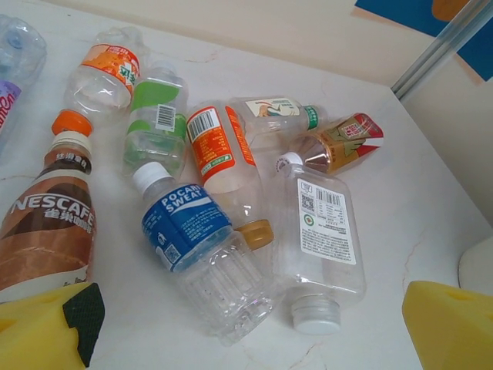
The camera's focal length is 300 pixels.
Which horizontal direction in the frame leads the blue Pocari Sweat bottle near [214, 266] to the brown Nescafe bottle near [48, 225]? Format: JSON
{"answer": "left"}
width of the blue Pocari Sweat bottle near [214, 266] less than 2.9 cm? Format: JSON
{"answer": false}
